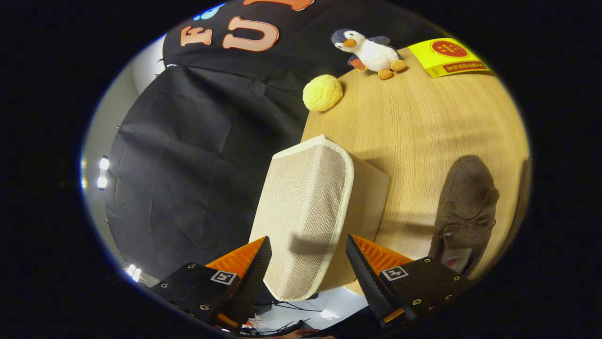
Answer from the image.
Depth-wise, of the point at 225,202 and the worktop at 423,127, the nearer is the worktop at 423,127.
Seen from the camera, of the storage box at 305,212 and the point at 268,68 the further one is the point at 268,68.
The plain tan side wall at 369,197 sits 0.21 metres from the camera.
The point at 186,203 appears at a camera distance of 0.66 metres.
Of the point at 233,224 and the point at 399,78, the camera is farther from the point at 233,224.
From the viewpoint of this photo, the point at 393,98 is 0.29 metres away.
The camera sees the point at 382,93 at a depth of 0.32 metres.
